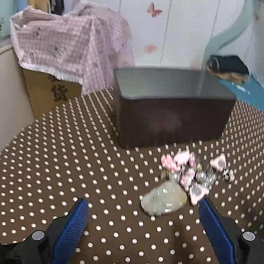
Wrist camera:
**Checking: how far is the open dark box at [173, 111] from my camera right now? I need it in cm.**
18.5 cm

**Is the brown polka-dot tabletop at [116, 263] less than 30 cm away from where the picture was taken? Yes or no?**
yes

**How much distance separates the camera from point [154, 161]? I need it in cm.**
19.7 cm

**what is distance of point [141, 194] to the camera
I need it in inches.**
6.4 in

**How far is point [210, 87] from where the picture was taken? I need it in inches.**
8.2 in

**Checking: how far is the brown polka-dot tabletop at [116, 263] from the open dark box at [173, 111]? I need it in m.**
0.156 m

